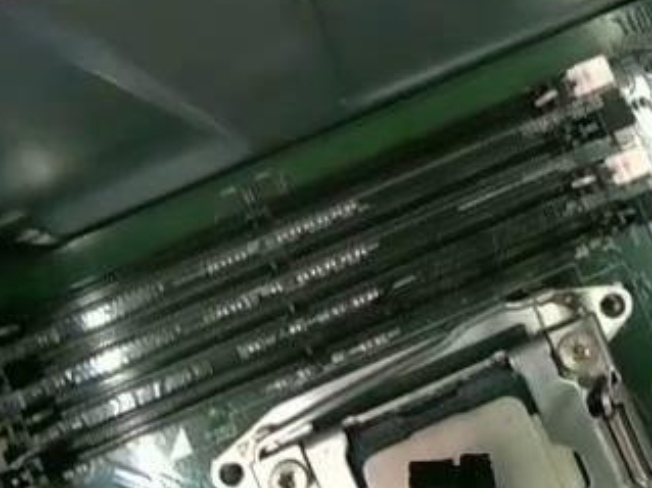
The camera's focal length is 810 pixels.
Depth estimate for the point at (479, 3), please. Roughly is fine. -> Looks like 13 cm.
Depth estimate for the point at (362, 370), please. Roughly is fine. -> Looks like 19 cm.
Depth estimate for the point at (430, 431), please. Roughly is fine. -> Looks like 18 cm.
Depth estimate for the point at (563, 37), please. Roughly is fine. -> Looks like 18 cm.
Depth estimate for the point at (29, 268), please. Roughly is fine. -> Looks like 19 cm.
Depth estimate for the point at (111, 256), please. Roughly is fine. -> Looks like 19 cm.
